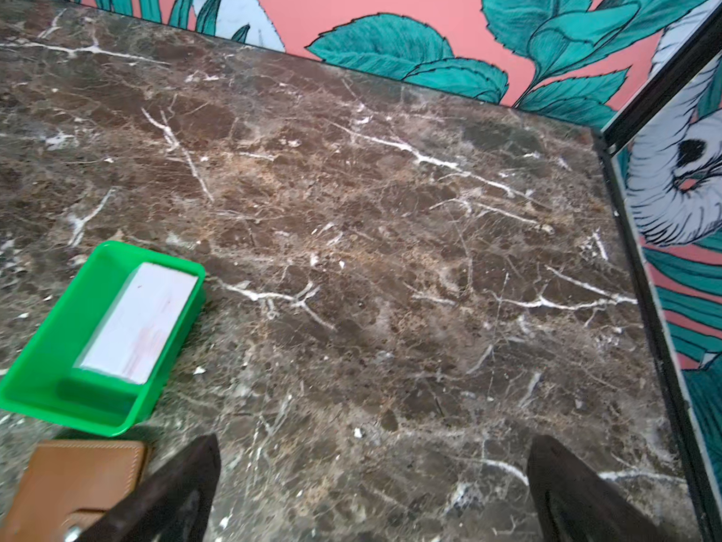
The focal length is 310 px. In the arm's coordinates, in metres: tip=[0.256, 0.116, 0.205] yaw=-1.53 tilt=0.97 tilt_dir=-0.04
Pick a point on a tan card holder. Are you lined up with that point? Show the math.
Tan card holder: pixel (75, 482)
Spot straight below the gripper: (344, 457)
Gap right in the image ≈ -0.193 m
Gap up in the image ≈ -0.013 m
Image right, in the arm's axes = (cos(yaw), sin(yaw)) = (cos(-1.53), sin(-1.53)) = (0.041, -0.999)
Image up, in the arm's axes = (-sin(yaw), cos(yaw)) = (0.999, 0.041)
Move = gap right * image right + gap up * image up = -0.193 * (0.041, -0.999) + (-0.013) * (0.999, 0.041) = (-0.021, 0.192) m
Goal = tip + move = (0.256, 0.116) + (-0.021, 0.192) = (0.235, 0.308) m
Distance to move = sqrt((-0.021)^2 + 0.192^2) = 0.193 m
Lined up (within 0.02 m)? 0.193 >= 0.02, so no
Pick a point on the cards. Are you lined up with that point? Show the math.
Cards: pixel (137, 323)
Spot straight below the gripper: (344, 457)
Gap right in the image ≈ -0.166 m
Gap up in the image ≈ 0.087 m
Image right, in the arm's axes = (cos(yaw), sin(yaw)) = (cos(-1.53), sin(-1.53)) = (0.041, -0.999)
Image up, in the arm's axes = (-sin(yaw), cos(yaw)) = (0.999, 0.041)
Move = gap right * image right + gap up * image up = -0.166 * (0.041, -0.999) + 0.087 * (0.999, 0.041) = (0.080, 0.169) m
Goal = tip + move = (0.256, 0.116) + (0.080, 0.169) = (0.336, 0.285) m
Distance to move = sqrt(0.080^2 + 0.169^2) = 0.187 m
Lined up (within 0.02 m)? 0.187 >= 0.02, so no
